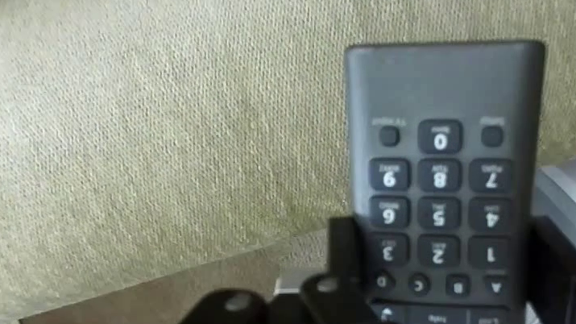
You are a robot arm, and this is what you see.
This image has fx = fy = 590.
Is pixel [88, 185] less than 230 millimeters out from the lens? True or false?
False

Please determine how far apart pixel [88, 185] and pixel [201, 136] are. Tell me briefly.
~90 millimeters

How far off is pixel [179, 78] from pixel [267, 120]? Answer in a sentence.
They're about 67 millimeters apart.

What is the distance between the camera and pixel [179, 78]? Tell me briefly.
Depth: 417 millimeters.

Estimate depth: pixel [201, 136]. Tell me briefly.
About 420 millimeters from the camera.

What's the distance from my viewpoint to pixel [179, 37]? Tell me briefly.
Around 419 millimeters.

